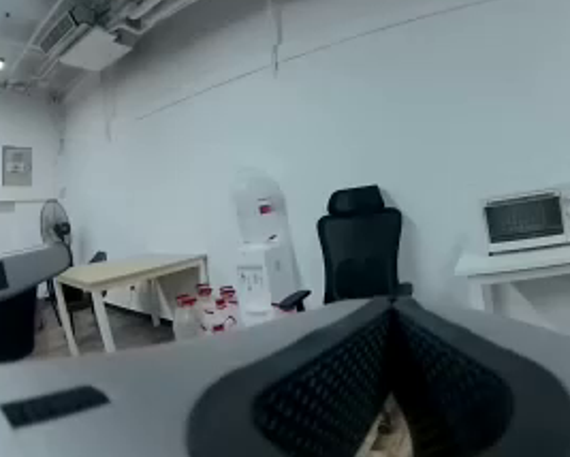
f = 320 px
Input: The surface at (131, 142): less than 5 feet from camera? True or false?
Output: False
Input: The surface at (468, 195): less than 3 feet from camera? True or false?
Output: False
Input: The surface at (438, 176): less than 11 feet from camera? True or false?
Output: True
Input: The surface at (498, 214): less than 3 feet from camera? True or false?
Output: False
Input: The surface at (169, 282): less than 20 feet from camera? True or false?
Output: True
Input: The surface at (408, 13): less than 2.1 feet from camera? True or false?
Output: False
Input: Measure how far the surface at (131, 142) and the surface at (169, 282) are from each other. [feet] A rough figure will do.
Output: Roughly 5 feet
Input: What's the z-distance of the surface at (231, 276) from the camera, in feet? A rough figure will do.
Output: Roughly 9 feet
